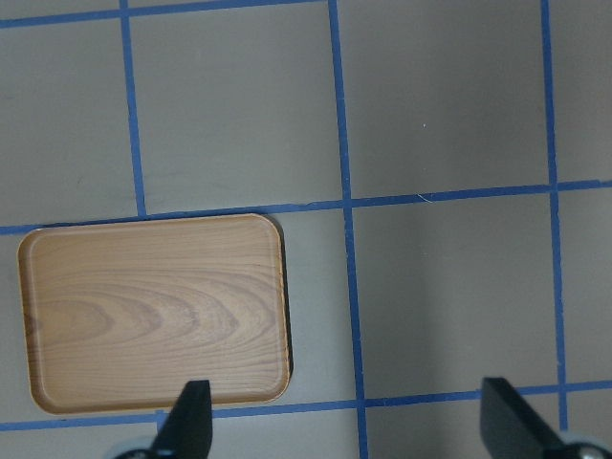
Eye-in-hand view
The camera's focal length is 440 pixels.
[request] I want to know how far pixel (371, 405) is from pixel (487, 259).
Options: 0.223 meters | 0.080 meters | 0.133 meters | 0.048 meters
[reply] 0.223 meters
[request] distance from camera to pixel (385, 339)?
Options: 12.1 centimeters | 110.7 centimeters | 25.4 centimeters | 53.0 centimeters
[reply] 53.0 centimeters
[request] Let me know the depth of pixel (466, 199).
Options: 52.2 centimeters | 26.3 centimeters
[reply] 52.2 centimeters
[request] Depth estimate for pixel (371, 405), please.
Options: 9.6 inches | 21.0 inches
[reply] 21.0 inches
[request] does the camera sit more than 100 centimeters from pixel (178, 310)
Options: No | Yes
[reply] No
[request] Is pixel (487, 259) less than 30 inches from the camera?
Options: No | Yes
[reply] Yes
